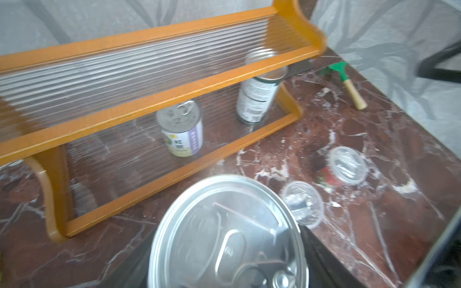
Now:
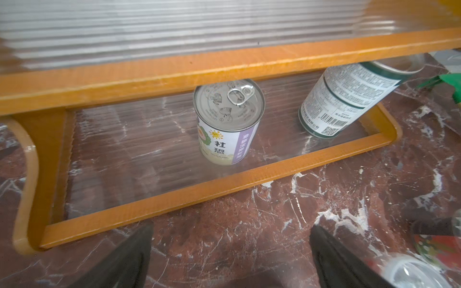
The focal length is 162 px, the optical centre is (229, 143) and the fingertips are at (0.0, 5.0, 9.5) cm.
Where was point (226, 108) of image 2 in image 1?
[177, 118]
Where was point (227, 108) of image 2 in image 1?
[177, 118]
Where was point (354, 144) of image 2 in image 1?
[275, 123]
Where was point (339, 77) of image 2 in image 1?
[246, 85]
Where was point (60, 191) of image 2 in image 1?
[68, 200]
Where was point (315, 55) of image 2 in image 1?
[212, 84]
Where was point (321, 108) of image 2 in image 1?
[244, 105]
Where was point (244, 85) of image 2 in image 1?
[187, 101]
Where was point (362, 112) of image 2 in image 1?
[267, 103]
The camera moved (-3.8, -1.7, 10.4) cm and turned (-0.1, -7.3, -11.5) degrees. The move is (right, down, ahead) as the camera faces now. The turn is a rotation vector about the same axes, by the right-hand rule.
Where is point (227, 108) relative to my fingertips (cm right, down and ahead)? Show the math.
Match in image 1: (177, 118)
Lens distortion: small
Without the rotation = (177, 118) rotated by (0.1, 7.3, 11.5) degrees = (205, 111)
Parallax in x = 205 - 227 = -22 px
Pixels from centre = 205 - 229 = -24 px
Depth = (focal length * move right - pixels from centre * move ahead) / parallax = (162 * (-3.8) - (-24) * 10.4) / (-22) = (-615.6 - (-249.6)) / (-22) = -366 / (-22) = 16.6 cm
Right of the camera: about -0.2 cm
Down from the camera: about -3.4 cm
From the fingertips = (right, down, depth) - fingertips = (-0.2, -3.4, 16.6) - (0.0, 5.0, 9.5) = (-0.2, -8.4, 7.1) cm
Between the fingers? no
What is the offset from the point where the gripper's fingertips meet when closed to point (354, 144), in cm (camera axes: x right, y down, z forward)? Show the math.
Match in image 1: (275, 123)
Lens distortion: small
Without the rotation = (275, 123) rotated by (0.1, 7.3, 11.5) degrees = (301, 134)
Parallax in x = 301 - 354 = -53 px
Pixels from centre = 301 - 229 = 72 px
Depth = (focal length * move right - pixels from centre * move ahead) / parallax = (162 * (-3.8) - 72 * 10.4) / (-53) = (-615.6 - 748.8) / (-53) = -1364.4 / (-53) = 25.7 cm
Right of the camera = (x - centre x) * depth / focal length = (354 - 229) * 25.7 / 162 = 19.8 cm
Down from the camera = (y - centre y) * depth / focal length = (144 - 143) * 25.7 / 162 = 0.2 cm
From the fingertips = (right, down, depth) - fingertips = (19.8, 0.2, 25.7) - (0.0, 5.0, 9.5) = (19.8, -4.8, 16.2) cm
Between the fingers? no
